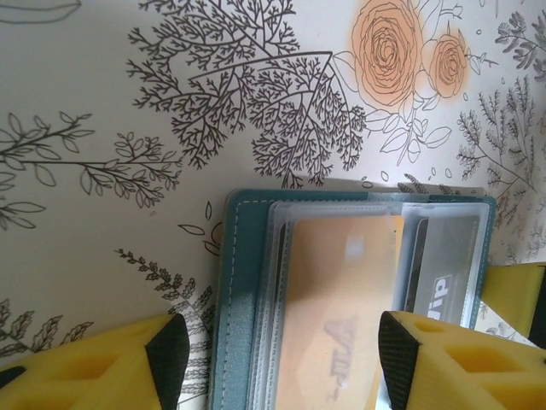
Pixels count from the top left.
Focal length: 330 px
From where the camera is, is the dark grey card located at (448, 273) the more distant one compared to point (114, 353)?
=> yes
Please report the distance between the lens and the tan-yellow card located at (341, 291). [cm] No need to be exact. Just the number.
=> 11
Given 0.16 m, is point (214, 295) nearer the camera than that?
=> yes
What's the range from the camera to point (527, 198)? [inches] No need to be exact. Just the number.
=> 9
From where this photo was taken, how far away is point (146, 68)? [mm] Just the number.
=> 79
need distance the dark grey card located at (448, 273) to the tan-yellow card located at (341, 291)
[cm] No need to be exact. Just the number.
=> 7
